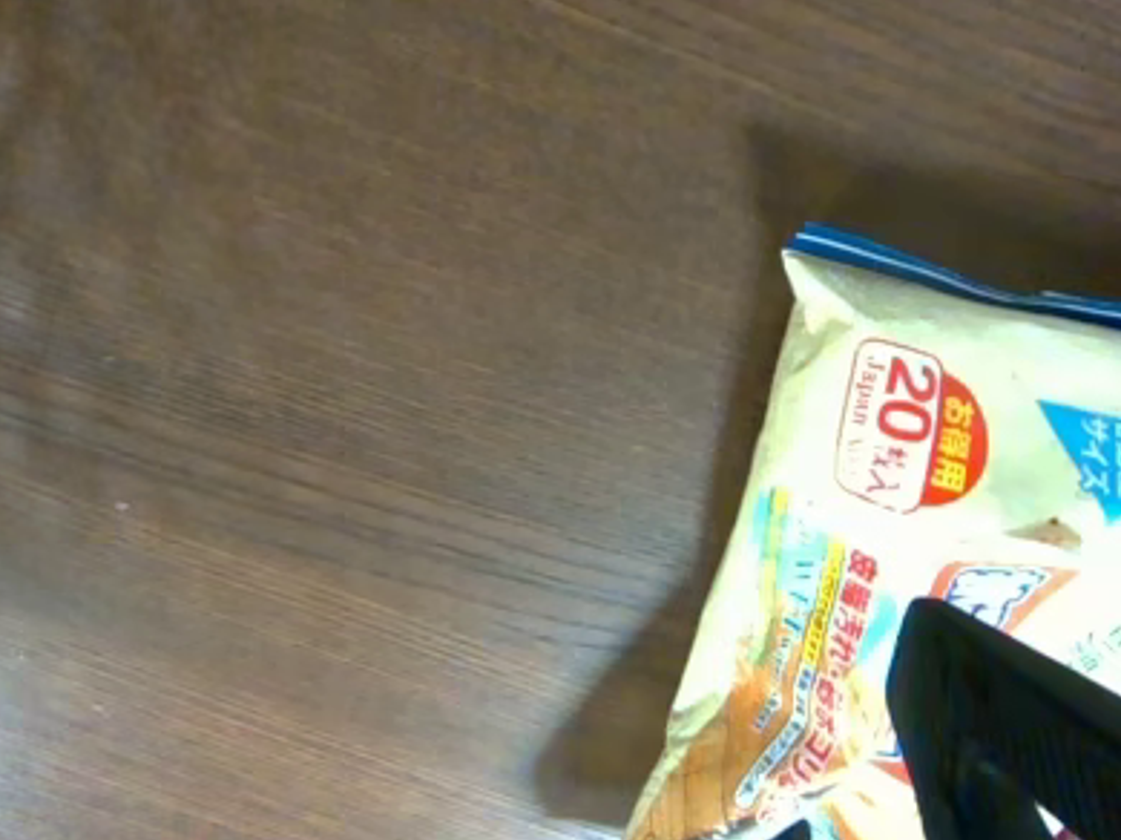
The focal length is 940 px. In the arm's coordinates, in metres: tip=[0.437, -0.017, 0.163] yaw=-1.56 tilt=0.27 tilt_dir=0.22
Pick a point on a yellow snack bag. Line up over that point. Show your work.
Yellow snack bag: at (1021, 444)
Spot straight below the gripper: (471, 331)
Gap right in the picture ≈ 0.129 m
Gap up in the picture ≈ -0.015 m
Picture right, in the arm's axes = (cos(yaw), sin(yaw)) = (cos(-1.56), sin(-1.56)) = (0.011, -1.000)
Picture up, in the arm's axes = (-sin(yaw), cos(yaw)) = (1.000, 0.011)
Move = gap right × picture right + gap up × picture up = 0.129 × (0.011, -1.000) + (-0.015) × (1.000, 0.011) = (-0.014, -0.129) m
Target = tip + move = (0.437, -0.017) + (-0.014, -0.129) = (0.423, -0.146) m
Distance to move = √((-0.014)² + (-0.129)²) = 0.130 m
Lined up before the move (within 0.02 m)? 0.130 ≥ 0.02, so no
